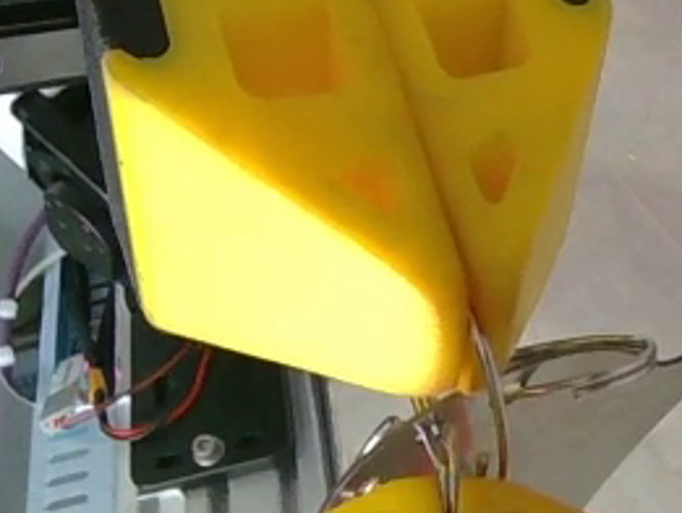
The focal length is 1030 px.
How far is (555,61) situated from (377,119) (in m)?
0.019

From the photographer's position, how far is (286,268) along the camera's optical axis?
0.091m

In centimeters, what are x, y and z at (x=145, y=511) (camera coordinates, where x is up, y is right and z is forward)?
(-10.5, -8.1, 45.0)

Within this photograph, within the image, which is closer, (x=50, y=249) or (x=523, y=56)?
(x=523, y=56)

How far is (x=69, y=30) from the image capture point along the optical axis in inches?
5.89

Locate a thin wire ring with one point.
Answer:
[576, 362]

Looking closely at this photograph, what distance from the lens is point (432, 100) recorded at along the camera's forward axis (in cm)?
9.1

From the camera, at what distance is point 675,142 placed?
502 mm

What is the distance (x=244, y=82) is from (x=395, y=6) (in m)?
0.016

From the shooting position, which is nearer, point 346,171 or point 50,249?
point 346,171

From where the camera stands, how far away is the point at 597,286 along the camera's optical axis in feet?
1.524

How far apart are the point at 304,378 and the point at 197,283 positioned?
1.223 ft

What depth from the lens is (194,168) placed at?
89 millimetres

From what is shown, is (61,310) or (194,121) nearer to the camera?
(194,121)

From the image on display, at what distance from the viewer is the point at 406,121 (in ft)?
0.295

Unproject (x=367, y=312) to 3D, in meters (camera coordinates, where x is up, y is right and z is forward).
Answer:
(-0.005, 0.002, 0.090)

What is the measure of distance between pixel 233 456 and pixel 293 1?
37.1cm

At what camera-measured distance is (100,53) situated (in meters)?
0.089
